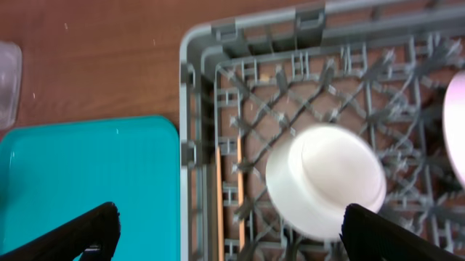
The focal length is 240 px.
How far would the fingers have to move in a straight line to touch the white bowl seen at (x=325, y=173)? 146 millimetres
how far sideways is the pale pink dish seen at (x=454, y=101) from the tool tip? right 187 millimetres
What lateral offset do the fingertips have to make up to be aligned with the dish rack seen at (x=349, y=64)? right 153 millimetres
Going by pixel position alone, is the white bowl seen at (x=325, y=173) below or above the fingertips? above
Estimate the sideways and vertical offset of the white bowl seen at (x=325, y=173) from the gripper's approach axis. right 85 millimetres / down 54 millimetres
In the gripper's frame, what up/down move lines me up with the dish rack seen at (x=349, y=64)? up 22 millimetres
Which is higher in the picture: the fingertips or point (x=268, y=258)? the fingertips
